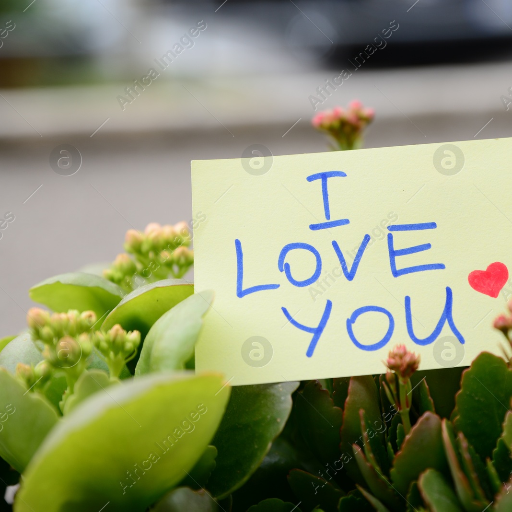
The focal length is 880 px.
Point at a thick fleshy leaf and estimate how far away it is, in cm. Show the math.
Pixel: (248, 432)
Endpoints: (213, 495), (277, 383)
Size in pixels = √((277 - 213)² + (495 - 383)²) = 129 px
True size ≈ 2.9 cm
Distance = focal length · true size / size in pixels = 880 · 2.9 / 129 = 19.8 cm
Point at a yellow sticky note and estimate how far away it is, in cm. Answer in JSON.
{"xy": [357, 257], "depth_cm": 21.7}
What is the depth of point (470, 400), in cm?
19.4
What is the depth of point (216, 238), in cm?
21.8
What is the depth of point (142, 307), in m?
0.21
